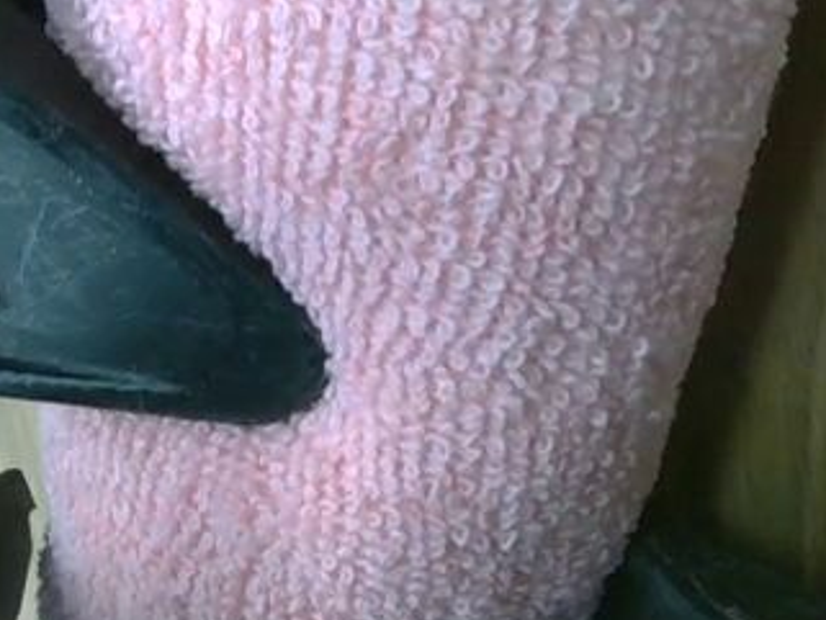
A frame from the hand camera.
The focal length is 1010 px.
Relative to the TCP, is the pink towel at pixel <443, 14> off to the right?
Yep
